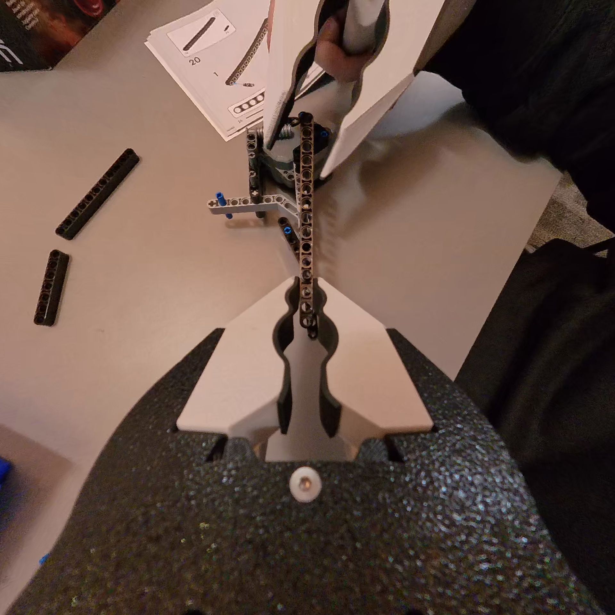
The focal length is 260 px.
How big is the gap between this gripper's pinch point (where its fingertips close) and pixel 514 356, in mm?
191

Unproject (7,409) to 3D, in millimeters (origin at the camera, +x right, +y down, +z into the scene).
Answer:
(-202, 69, 174)

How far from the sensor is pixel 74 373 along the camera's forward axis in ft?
0.594

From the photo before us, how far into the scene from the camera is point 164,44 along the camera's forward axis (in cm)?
23.6

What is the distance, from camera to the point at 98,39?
9.15 inches

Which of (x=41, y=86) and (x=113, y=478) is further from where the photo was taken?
(x=41, y=86)

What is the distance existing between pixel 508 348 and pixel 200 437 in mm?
250

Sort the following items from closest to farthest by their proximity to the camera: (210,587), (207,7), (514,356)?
(210,587)
(514,356)
(207,7)

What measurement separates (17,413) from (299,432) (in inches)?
7.49

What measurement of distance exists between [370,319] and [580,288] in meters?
0.230

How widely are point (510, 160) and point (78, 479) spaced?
42.9cm

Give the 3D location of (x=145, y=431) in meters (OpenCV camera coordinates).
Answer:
(-0.039, 0.030, 0.063)

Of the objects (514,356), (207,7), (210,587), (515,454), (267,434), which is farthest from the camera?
(207,7)

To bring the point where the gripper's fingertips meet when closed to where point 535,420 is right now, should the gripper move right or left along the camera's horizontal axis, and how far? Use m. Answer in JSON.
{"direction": "right", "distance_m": 0.160}

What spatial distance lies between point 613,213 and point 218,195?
1.205 ft

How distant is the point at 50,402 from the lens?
176 mm

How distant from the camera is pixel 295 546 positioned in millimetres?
42

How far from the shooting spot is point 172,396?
7.1 cm

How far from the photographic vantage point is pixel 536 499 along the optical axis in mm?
157

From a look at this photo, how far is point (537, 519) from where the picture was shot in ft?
0.159

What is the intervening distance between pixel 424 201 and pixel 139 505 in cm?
25.9

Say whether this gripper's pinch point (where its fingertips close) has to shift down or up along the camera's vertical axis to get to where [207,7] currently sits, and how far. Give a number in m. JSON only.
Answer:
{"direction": "up", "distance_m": 0.273}

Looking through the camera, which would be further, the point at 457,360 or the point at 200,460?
the point at 457,360

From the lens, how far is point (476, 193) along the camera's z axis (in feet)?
0.762

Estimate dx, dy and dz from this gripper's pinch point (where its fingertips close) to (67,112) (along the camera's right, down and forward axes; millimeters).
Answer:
(-202, -149, 64)

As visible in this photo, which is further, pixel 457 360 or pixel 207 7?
pixel 207 7

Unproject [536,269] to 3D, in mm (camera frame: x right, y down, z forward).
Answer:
(221, -37, 250)
